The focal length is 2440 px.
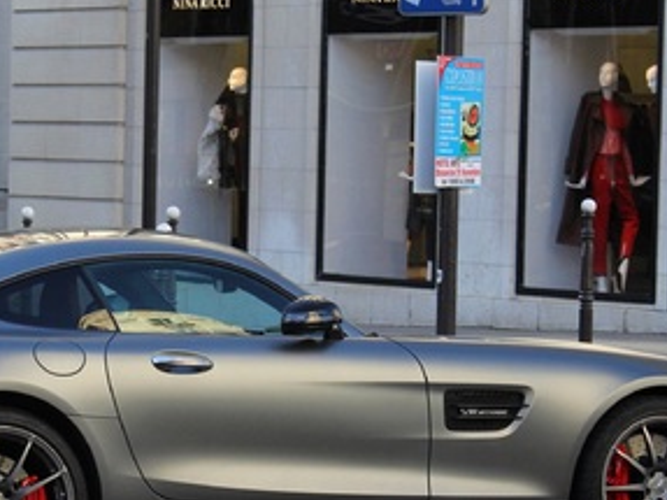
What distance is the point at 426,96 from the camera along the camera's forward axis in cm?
1354

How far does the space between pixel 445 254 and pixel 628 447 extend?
4.18m

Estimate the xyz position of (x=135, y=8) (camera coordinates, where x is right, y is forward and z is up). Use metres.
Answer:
(-2.10, 26.02, 2.57)

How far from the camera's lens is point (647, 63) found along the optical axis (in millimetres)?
21520

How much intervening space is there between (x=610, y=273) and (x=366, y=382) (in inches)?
520

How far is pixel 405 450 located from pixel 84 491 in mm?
1225

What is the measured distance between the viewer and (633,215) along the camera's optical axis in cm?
2163

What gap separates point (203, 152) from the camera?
25509mm

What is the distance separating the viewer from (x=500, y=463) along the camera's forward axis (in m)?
9.02

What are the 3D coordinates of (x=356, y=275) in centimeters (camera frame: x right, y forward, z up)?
(23, 2403, -25)

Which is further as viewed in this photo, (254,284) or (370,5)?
(370,5)

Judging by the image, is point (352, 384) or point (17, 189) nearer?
point (352, 384)

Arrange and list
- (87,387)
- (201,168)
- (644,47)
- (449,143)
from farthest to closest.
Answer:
1. (201,168)
2. (644,47)
3. (449,143)
4. (87,387)

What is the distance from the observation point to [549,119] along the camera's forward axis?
879 inches

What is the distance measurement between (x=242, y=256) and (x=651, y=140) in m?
12.8

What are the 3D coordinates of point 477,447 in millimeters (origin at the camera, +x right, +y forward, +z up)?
(528, 8995, -725)

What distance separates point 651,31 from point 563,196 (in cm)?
175

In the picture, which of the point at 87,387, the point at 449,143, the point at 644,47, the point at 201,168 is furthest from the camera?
the point at 201,168

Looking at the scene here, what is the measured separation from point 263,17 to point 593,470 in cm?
1587

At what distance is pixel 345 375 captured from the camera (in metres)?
8.80

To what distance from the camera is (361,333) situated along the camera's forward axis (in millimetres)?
9133

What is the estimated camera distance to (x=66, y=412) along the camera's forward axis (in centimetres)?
831

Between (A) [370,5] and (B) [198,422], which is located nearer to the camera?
(B) [198,422]
